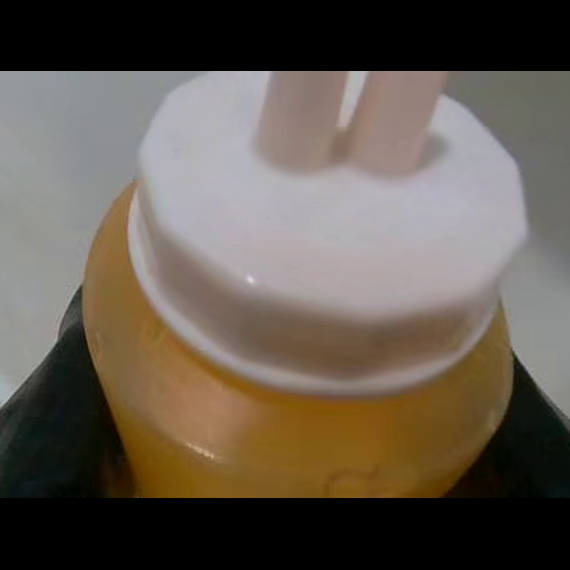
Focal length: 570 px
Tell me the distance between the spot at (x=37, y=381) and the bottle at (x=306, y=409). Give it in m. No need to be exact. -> ~0.03m
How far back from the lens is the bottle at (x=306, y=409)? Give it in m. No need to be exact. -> ~0.06m
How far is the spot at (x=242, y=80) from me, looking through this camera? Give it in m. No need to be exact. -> ~0.07m
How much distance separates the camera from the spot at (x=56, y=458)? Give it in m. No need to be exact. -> ~0.05m
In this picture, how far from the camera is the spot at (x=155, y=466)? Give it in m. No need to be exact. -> ~0.06m
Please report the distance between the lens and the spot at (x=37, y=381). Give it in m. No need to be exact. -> ~0.06m
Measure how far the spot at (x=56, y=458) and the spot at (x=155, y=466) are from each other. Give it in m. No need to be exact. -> ~0.01m
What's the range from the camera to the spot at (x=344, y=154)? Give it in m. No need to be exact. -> ~0.06m
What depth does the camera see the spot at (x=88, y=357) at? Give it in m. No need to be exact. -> ~0.06m
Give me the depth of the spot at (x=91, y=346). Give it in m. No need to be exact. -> ~0.06m
